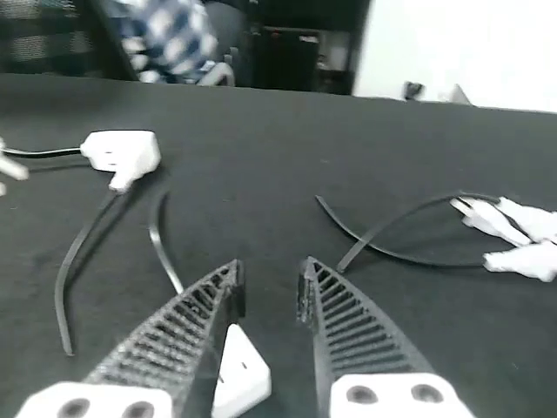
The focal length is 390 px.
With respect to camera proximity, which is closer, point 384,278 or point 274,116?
point 384,278

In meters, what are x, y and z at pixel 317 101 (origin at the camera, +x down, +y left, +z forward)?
(-0.096, -0.041, 0.373)

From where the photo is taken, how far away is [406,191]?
0.940ft

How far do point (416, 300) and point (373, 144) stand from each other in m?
0.145

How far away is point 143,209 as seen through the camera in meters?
0.269

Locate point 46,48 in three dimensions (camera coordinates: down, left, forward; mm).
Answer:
(-204, 297, 520)

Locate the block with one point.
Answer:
[236,370]

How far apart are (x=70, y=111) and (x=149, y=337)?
1.120ft

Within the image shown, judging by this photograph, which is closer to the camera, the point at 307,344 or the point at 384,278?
the point at 307,344

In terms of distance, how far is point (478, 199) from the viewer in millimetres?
279

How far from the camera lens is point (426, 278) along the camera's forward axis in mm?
233

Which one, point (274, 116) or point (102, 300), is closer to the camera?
point (102, 300)

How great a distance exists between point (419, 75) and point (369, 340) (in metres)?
1.586

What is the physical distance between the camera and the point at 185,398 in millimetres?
78

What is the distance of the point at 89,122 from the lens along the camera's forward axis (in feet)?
1.170

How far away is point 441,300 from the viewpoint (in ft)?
0.730

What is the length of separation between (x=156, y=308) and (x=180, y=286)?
0.018m

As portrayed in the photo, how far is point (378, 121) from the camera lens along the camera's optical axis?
1.150 ft
